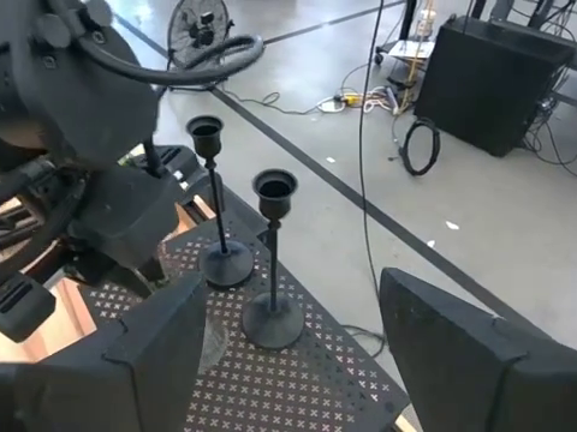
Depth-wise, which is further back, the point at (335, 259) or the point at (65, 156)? the point at (335, 259)
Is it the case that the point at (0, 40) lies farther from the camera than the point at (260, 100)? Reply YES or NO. NO
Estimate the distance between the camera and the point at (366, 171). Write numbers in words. two hundred twenty-four centimetres
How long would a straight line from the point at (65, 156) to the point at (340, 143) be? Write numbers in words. two hundred thirty centimetres
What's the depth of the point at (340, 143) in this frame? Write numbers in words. two hundred forty centimetres
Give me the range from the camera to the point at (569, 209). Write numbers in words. two hundred twelve centimetres
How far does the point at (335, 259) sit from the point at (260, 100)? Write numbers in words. one hundred thirty-nine centimetres
